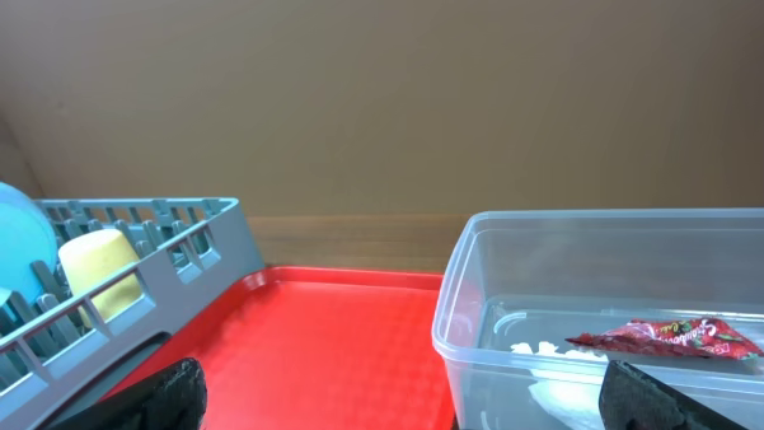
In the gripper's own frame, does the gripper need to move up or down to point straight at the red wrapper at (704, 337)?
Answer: down
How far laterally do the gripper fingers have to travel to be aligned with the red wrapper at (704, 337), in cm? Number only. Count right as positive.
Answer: 23.0
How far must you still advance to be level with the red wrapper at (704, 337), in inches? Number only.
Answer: 7.1
